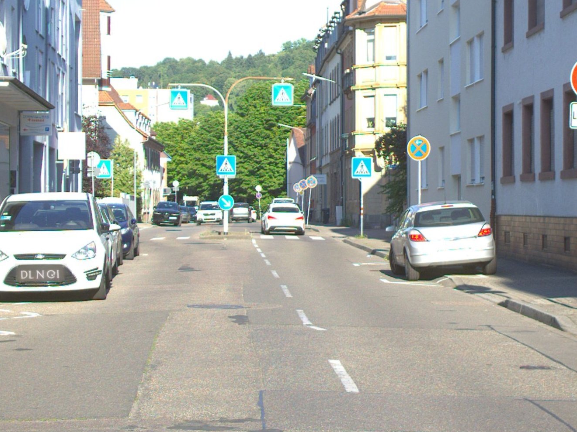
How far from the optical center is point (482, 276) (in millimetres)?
28162

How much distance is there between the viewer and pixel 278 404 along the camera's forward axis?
10.7 metres

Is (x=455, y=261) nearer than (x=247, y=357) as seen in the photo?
No

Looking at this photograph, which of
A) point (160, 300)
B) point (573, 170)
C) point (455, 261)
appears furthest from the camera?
point (573, 170)

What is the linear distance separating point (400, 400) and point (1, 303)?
460 inches

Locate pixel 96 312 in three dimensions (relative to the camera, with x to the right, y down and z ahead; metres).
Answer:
(-2.53, 1.27, 19.72)

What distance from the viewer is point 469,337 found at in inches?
661

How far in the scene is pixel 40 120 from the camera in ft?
143

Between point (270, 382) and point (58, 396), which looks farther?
point (270, 382)

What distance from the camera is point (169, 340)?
15528 mm

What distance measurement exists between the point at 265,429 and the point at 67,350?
18.0 feet

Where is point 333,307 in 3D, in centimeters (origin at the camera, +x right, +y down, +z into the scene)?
(62, 125, 2060)

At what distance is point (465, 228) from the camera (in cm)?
2806

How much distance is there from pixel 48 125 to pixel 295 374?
3189 cm

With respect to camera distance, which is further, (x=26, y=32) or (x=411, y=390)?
(x=26, y=32)

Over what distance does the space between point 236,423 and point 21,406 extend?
167 cm

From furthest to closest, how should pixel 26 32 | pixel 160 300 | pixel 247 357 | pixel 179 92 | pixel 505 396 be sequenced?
pixel 179 92
pixel 26 32
pixel 160 300
pixel 247 357
pixel 505 396

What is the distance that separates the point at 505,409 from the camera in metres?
10.9

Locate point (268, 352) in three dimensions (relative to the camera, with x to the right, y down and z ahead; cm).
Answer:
(-19, 131, 1444)

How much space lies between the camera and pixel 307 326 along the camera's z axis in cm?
1752

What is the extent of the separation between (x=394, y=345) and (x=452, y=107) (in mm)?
32456

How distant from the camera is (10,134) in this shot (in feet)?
142

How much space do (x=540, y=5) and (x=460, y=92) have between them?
1240 cm
